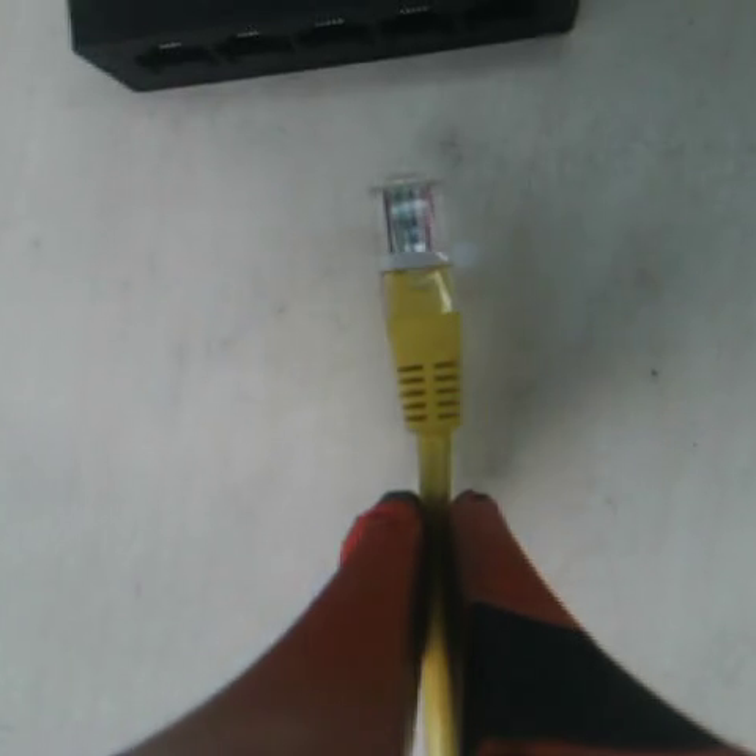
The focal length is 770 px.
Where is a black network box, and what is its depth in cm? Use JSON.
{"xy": [153, 43], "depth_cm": 12.6}
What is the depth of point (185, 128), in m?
0.147
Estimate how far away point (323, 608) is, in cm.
8.2
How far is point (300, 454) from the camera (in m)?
0.144
